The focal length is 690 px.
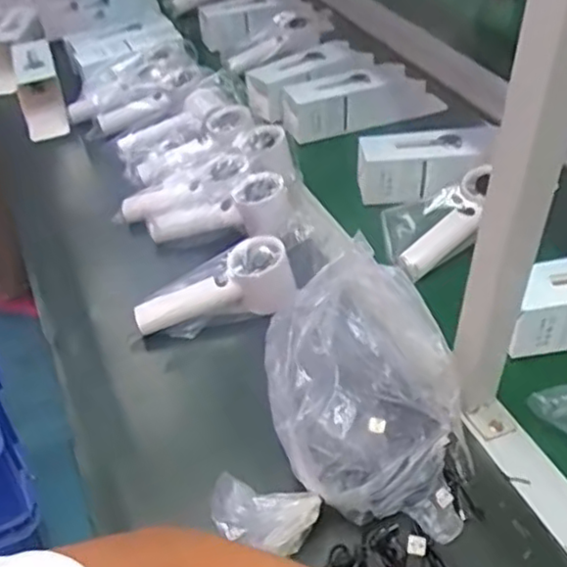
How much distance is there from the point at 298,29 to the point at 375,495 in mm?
907

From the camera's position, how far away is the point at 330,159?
994mm

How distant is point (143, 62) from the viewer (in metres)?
1.11

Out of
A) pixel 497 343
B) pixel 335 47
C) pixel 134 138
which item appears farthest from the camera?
pixel 335 47

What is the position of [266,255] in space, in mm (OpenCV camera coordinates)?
(-16, -26, 673)

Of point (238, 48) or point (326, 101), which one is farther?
point (238, 48)

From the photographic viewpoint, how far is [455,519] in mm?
481

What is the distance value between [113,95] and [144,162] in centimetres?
24.2

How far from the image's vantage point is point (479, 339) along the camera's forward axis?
53.6 cm

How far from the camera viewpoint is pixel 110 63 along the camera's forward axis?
1133 mm

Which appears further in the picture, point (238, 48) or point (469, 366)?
point (238, 48)

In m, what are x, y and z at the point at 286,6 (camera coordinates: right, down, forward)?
(0.005, -0.494, 1.303)

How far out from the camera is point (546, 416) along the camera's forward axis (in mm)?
568

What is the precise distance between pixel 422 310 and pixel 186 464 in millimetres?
306

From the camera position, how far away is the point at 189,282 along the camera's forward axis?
0.70 metres

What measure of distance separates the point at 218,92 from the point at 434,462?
2.169 ft

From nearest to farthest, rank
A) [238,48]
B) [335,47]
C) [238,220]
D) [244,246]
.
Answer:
[244,246] < [238,220] < [335,47] < [238,48]

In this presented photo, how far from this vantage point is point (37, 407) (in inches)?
68.33

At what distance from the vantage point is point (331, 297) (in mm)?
539

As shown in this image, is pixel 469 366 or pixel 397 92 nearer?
pixel 469 366

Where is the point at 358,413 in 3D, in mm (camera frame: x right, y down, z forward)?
(53, 91, 477)

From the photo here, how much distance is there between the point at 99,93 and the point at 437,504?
905 mm

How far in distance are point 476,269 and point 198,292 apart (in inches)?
11.49
